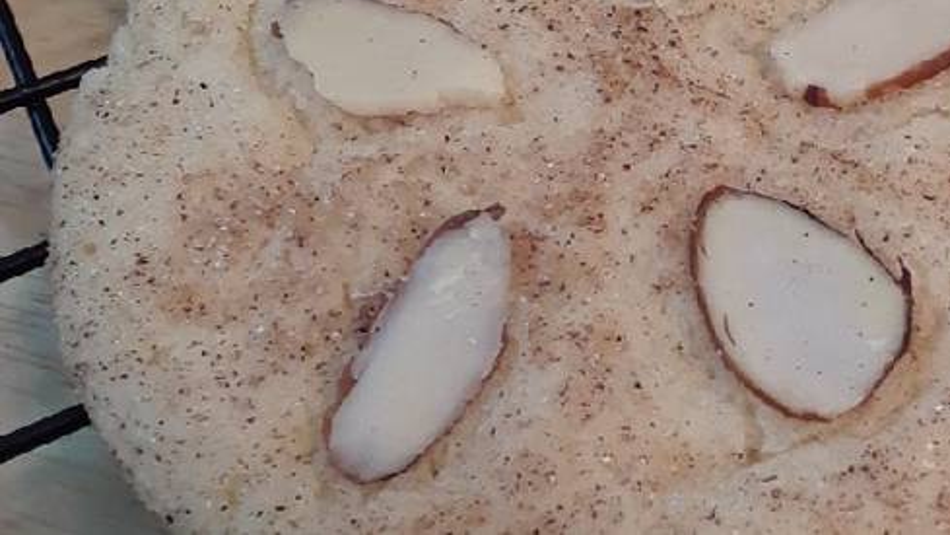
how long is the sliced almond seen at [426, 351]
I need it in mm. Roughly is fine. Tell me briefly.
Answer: The maximum extent of the sliced almond seen at [426, 351] is roughly 18mm.
